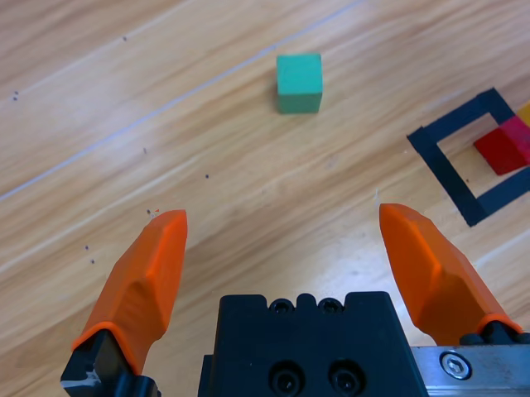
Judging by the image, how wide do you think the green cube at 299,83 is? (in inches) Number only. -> 1.6
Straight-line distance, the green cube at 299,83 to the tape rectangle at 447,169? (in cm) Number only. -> 16.4
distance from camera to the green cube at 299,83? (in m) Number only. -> 0.291
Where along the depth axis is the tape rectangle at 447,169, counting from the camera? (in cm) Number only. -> 30.9
